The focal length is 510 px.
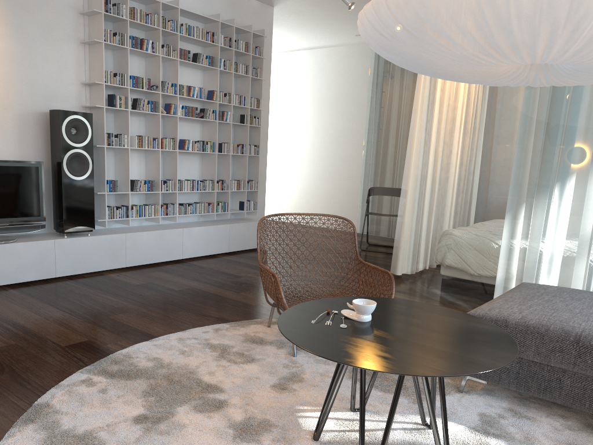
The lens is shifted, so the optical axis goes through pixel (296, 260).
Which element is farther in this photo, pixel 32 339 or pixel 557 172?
pixel 557 172

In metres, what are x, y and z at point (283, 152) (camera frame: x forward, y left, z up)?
(8.60, 0.22, 1.82)

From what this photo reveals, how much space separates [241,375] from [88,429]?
764 mm

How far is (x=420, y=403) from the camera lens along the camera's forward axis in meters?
2.09

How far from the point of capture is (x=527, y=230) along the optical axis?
325cm

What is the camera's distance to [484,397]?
240 cm

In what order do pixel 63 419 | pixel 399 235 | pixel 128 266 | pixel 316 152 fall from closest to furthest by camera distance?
pixel 63 419 → pixel 399 235 → pixel 128 266 → pixel 316 152

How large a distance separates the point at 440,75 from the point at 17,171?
3.21 metres

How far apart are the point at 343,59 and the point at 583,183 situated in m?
5.40

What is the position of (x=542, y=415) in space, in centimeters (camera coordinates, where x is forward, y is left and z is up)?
(226, -109, -68)

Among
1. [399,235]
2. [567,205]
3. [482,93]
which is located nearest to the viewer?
[567,205]

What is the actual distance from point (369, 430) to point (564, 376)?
0.86 metres

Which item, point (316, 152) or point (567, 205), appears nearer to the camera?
point (567, 205)

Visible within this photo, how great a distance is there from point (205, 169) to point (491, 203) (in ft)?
10.4

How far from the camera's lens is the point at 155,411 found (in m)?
2.10

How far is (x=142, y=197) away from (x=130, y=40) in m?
1.42

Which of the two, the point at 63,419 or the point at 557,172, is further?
the point at 557,172

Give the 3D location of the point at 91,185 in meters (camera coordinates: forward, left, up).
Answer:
(4.25, 1.70, 0.63)

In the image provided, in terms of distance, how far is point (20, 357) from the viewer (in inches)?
102

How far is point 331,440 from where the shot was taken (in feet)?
6.42

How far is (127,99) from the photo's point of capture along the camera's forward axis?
4.50m

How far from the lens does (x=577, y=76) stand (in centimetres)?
211

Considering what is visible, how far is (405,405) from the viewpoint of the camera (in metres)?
2.27
